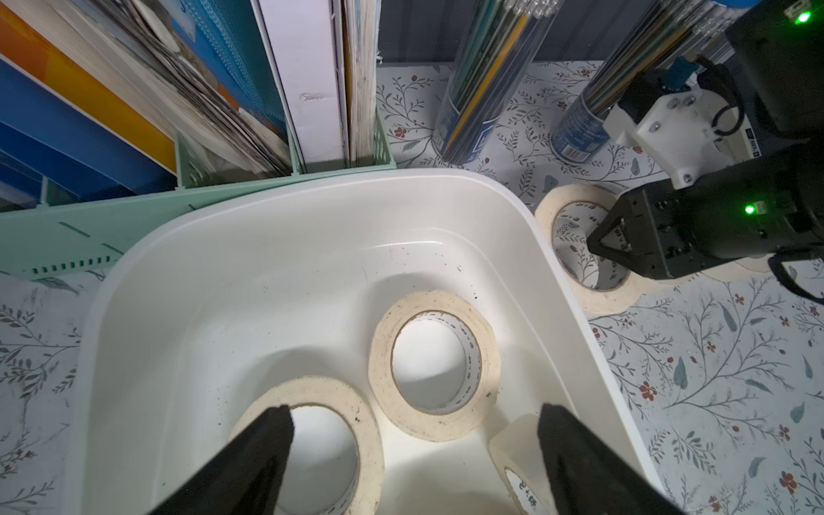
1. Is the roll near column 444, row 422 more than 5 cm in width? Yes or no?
yes
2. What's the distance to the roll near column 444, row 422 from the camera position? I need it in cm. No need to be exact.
about 23 cm
